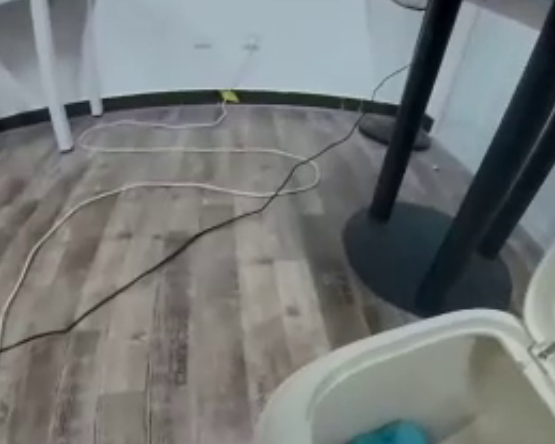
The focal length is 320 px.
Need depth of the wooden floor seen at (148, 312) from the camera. 0.72m.
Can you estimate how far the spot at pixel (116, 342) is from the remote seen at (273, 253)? There isn't a remote in this view.
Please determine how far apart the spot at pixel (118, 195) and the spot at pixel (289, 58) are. 1.14m.
